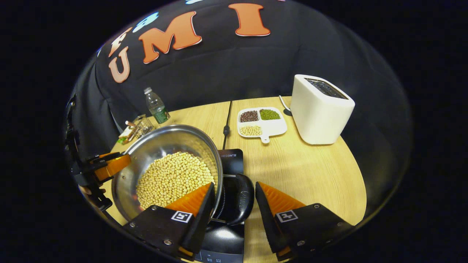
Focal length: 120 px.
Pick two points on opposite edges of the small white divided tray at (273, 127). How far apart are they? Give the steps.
Physical span ≈ 17.1 cm
Edge pixels: (237, 126), (286, 123)
Apparent span = √((286 - 237)² + (126 - 123)²) = 49 px
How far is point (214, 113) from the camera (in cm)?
53.9
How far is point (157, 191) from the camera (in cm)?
16.4
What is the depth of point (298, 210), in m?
0.063
